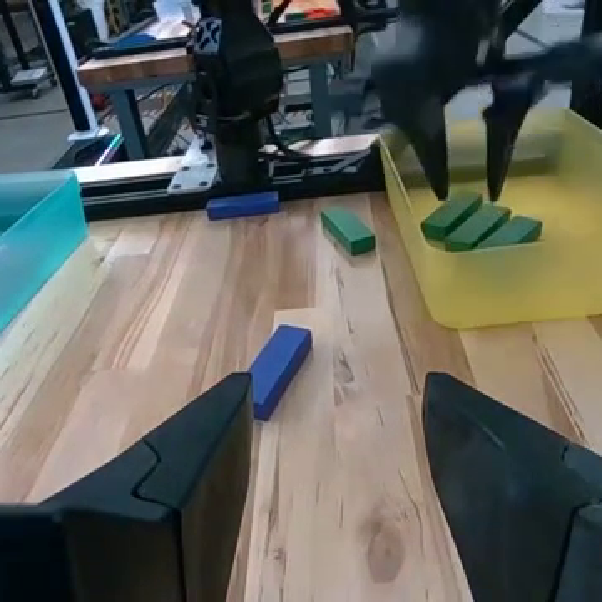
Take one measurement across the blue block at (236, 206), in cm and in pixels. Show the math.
Actual size ≈ 7.4 cm
Opposite edges: (206, 210), (276, 201)
Size in pixels = √((276 - 206)² + (210 - 201)²) = 71 px
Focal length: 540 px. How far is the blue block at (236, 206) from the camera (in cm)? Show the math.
Distance from the camera = focal length × actual size / size in pixels = 540 × 7.4 / 71 = 56.3 cm
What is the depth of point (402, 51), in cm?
30.7
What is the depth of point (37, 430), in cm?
34.9
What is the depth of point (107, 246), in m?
0.555
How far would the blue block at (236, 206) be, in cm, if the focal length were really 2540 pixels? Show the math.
Distance from the camera = focal length × actual size / size in pixels = 2540 × 7.4 / 71 = 264.7 cm
